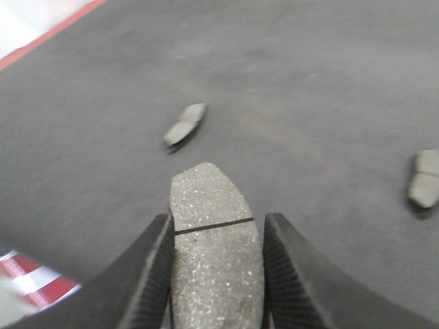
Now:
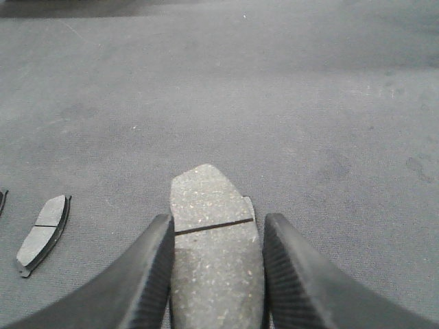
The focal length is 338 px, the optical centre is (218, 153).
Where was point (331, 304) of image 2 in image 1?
on the gripper
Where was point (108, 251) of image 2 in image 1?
[293, 168]
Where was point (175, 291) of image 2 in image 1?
moved
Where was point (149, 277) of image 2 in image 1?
on the gripper
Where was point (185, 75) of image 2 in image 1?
[363, 39]
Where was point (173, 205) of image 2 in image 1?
moved
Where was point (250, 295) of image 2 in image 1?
moved
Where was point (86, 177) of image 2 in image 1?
[270, 108]
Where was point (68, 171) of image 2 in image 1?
[254, 101]
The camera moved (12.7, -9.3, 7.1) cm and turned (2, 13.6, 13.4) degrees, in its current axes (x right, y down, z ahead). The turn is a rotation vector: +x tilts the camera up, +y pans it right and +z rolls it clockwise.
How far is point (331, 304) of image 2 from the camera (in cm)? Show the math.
Same point in image 1: it moves with the camera, so can't triangulate
Depth ≈ 6.8 cm
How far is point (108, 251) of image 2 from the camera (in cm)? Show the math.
Same point in image 1: (293, 168)
Lens distortion: small
Corrected for the turn = (293, 168) rotated by (-2, -13.6, -13.4) degrees = (215, 171)
Parallax in x = 215 − 108 = 107 px
Pixels from centre = 215 − 218 = -3 px
Depth = (focal length × move right − pixels from centre × move ahead) ÷ parallax = (338 × 12.7 − (-3) × 7.1) ÷ 107 = (4292.6 − (-21.3)) ÷ 107 = 4313.9 ÷ 107 = 40.3 cm
